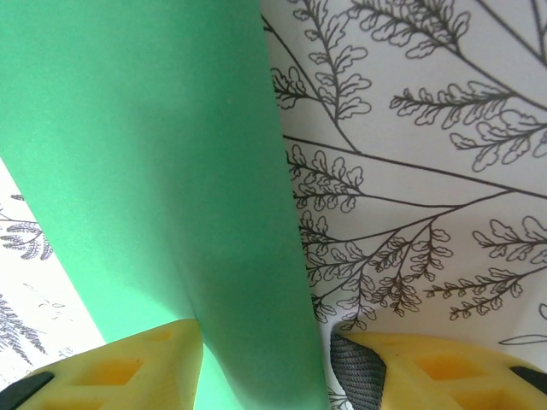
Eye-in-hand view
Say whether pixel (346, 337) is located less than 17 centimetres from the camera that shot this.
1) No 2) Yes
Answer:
2
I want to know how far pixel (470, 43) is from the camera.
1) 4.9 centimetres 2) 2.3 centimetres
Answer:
1
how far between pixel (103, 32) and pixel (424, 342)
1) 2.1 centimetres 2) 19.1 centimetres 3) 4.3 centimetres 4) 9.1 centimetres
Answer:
4
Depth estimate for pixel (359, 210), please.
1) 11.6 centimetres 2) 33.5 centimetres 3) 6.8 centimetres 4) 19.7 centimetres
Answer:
3
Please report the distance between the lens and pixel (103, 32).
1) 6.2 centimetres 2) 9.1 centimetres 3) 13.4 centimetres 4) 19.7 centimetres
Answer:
1
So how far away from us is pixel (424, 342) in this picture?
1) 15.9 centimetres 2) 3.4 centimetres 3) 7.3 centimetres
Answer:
3
